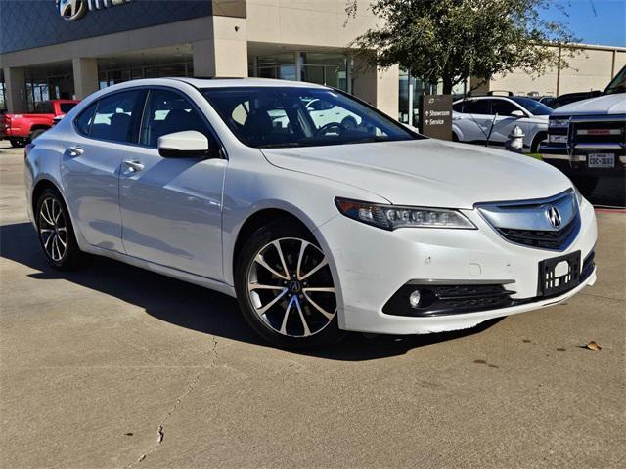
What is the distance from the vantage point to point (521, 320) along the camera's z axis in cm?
448

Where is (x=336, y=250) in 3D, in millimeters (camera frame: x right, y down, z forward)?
(129, 87, 3633)

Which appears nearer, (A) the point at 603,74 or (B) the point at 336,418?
(B) the point at 336,418

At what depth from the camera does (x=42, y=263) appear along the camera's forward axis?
6.65m

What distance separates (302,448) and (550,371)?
5.05 feet

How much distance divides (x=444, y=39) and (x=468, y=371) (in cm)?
1698

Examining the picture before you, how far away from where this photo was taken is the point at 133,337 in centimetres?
439

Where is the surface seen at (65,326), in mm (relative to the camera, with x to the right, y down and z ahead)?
(-1710, 638, 4648)

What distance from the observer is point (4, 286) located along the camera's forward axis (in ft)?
19.0

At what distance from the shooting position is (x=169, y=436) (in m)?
3.08

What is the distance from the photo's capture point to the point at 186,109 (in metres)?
4.80

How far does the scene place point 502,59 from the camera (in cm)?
1988

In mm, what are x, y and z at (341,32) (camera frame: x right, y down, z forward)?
(1266, -8859, 29562)

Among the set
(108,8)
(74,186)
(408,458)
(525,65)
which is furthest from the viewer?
(108,8)

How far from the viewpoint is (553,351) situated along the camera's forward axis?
3965mm

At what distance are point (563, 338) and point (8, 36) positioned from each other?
1681 inches

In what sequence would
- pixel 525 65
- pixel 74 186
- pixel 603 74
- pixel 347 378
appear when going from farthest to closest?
pixel 603 74 → pixel 525 65 → pixel 74 186 → pixel 347 378

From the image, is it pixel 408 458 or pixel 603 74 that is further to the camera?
pixel 603 74

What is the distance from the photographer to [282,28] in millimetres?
27828

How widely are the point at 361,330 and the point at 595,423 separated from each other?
1225mm

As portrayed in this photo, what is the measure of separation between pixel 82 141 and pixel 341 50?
85.9 feet

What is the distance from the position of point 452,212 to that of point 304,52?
28.4 meters

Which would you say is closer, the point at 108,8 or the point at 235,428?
the point at 235,428
